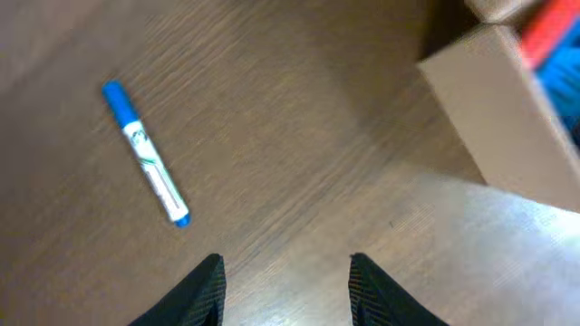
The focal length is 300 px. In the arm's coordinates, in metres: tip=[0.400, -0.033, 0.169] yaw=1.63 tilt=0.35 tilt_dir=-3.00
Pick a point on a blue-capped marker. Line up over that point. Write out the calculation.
Blue-capped marker: pixel (115, 95)
Spot straight below the gripper: (295, 178)
Offset right in the picture: about -0.157 m
Offset up in the picture: about 0.073 m
Picture right, in the arm's axes = (cos(yaw), sin(yaw)) = (cos(1.63), sin(1.63)) = (-0.059, 0.998)
Picture up, in the arm's axes = (-sin(yaw), cos(yaw)) = (-0.998, -0.059)
Move = offset right * picture right + offset up * picture up = -0.157 * (-0.059, 0.998) + 0.073 * (-0.998, -0.059) = (-0.064, -0.161) m
Goal = tip + move = (0.400, -0.033) + (-0.064, -0.161) = (0.336, -0.194) m
Distance to move = sqrt((-0.064)^2 + (-0.161)^2) = 0.173 m
Already lined up (within 0.02 m)? 0.173 >= 0.02, so no
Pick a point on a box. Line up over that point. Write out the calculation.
Box: pixel (496, 105)
Spot straight below the gripper: (295, 178)
Offset right in the picture: about 0.136 m
Offset up in the picture: about 0.062 m
Picture right, in the arm's axes = (cos(yaw), sin(yaw)) = (cos(1.63), sin(1.63)) = (-0.059, 0.998)
Picture up, in the arm's axes = (-sin(yaw), cos(yaw)) = (-0.998, -0.059)
Move = offset right * picture right + offset up * picture up = 0.136 * (-0.059, 0.998) + 0.062 * (-0.998, -0.059) = (-0.070, 0.132) m
Goal = tip + move = (0.400, -0.033) + (-0.070, 0.132) = (0.330, 0.099) m
Distance to move = sqrt((-0.070)^2 + 0.132^2) = 0.149 m
Already lined up (within 0.02 m)? 0.149 >= 0.02, so no
